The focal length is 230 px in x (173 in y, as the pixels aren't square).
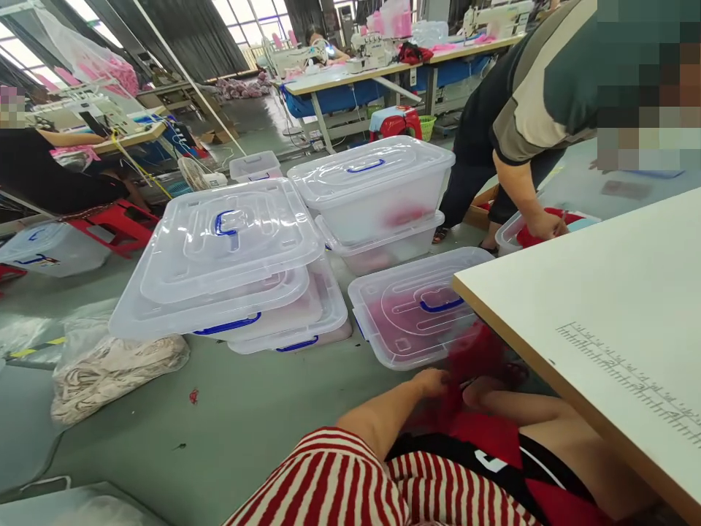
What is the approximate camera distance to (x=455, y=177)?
2.956 ft

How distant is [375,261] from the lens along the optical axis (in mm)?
1306

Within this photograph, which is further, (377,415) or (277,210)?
(277,210)

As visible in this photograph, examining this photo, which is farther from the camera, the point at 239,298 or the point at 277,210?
the point at 277,210

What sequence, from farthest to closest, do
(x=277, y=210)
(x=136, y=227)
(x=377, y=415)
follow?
(x=136, y=227) > (x=277, y=210) > (x=377, y=415)

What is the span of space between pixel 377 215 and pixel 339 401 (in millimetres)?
867

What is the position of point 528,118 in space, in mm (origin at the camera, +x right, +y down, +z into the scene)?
(343, -369, 426)

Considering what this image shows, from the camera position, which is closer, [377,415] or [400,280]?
[377,415]

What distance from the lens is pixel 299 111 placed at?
7.326ft

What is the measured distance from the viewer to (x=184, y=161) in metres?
1.604

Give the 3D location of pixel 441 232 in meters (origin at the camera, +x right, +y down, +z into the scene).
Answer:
(0.554, -0.247, 1.380)

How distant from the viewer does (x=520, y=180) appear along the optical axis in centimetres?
54.3

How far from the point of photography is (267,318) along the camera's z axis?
738mm

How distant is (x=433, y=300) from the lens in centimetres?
75.9

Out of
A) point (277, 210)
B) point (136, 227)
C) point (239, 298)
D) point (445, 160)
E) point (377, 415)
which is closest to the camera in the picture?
point (377, 415)

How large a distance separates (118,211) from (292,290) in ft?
6.300

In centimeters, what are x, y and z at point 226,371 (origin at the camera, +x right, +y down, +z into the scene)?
(-55.5, 64.8, 108.2)

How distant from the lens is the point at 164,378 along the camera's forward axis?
1109 millimetres

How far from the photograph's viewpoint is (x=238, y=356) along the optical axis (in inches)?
44.02

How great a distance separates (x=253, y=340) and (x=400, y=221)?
80.5cm

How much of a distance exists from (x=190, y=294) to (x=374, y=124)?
6.860 ft

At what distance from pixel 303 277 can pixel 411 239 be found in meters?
0.797

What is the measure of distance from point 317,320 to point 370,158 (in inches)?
31.65
